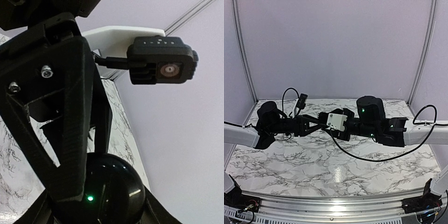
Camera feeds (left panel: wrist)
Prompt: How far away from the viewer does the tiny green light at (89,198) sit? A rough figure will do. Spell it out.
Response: Six centimetres

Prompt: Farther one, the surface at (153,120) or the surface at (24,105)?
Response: The surface at (153,120)

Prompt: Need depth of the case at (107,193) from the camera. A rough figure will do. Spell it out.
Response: Seven centimetres

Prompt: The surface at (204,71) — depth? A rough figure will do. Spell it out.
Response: Fifty-six centimetres

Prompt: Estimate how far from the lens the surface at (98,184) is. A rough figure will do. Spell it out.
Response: Seven centimetres

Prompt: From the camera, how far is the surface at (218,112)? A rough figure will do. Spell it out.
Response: Forty-nine centimetres

